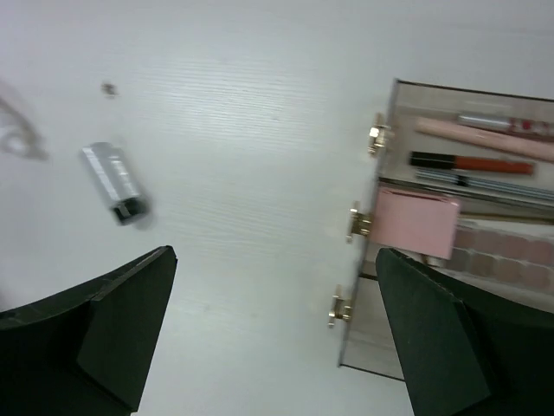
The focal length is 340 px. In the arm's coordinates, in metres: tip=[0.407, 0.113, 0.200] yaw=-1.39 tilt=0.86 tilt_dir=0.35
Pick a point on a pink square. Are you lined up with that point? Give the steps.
Pink square: at (415, 224)
Spot straight below the gripper: (315, 224)
Error right in the image ≈ 0.090 m
Error up in the image ≈ 0.003 m
Image right, in the arm's axes = (cos(yaw), sin(yaw)) = (cos(-1.39), sin(-1.39)) = (0.180, -0.984)
Image up, in the arm's axes = (-sin(yaw), cos(yaw)) = (0.984, 0.180)
Move = error right * image right + error up * image up = 0.090 * (0.180, -0.984) + 0.003 * (0.984, 0.180) = (0.019, -0.088) m
Goal = tip + move = (0.407, 0.113) + (0.019, -0.088) = (0.426, 0.025) m
Length of the move = sqrt(0.019^2 + (-0.088)^2) = 0.090 m
Lined up (within 0.02 m)? 0.090 >= 0.02, so no
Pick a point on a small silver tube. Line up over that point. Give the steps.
Small silver tube: at (115, 182)
Spot straight below the gripper: (315, 224)
Error right in the image ≈ -0.207 m
Error up in the image ≈ 0.044 m
Image right, in the arm's axes = (cos(yaw), sin(yaw)) = (cos(-1.39), sin(-1.39)) = (0.180, -0.984)
Image up, in the arm's axes = (-sin(yaw), cos(yaw)) = (0.984, 0.180)
Move = error right * image right + error up * image up = -0.207 * (0.180, -0.984) + 0.044 * (0.984, 0.180) = (0.006, 0.212) m
Goal = tip + move = (0.407, 0.113) + (0.006, 0.212) = (0.413, 0.325) m
Length of the move = sqrt(0.006^2 + 0.212^2) = 0.212 m
Lined up already (within 0.02 m)? 0.212 >= 0.02, so no
